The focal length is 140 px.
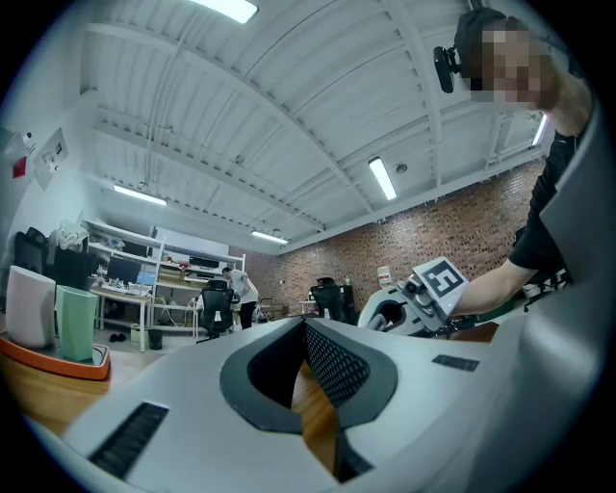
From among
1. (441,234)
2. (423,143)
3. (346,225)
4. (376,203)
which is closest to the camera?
(423,143)

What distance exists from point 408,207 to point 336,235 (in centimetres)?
203.7

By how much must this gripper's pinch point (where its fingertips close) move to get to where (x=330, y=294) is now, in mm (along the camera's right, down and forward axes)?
(365, 726, 2118)

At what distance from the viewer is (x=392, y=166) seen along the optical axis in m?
2.294

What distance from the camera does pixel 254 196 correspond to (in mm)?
2692

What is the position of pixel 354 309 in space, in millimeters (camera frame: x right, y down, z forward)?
(1175, 1594, 3328)

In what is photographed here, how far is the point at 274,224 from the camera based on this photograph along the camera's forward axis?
4.184 meters

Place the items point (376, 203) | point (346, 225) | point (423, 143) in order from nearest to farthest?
point (423, 143)
point (376, 203)
point (346, 225)

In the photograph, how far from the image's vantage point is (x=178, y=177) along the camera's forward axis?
2021 mm

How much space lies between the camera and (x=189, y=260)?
9.337 ft

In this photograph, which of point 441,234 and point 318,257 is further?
point 318,257

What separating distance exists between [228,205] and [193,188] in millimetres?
867

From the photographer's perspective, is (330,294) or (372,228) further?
(372,228)

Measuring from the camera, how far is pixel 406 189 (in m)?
2.924

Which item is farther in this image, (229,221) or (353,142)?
(229,221)

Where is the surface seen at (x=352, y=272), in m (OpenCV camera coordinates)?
(1.167, 0.686, 3.593)

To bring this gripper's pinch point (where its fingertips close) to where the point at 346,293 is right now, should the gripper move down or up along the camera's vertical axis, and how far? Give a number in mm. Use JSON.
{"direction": "down", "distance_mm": 1068}

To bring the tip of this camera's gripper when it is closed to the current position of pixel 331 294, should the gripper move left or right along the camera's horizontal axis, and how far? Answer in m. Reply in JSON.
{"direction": "right", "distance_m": 0.380}

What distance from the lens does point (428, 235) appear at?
2686 millimetres

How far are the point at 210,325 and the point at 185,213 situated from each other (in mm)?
2595

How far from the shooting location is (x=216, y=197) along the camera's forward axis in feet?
9.077

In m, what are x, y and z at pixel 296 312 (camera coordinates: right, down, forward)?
(-0.322, 2.113, 4.313)

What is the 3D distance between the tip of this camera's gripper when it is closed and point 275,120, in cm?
220.1

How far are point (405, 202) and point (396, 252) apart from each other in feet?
4.110

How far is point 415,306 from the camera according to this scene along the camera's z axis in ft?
0.587

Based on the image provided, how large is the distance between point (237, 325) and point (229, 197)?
2.736 m

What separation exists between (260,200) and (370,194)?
8.065 feet
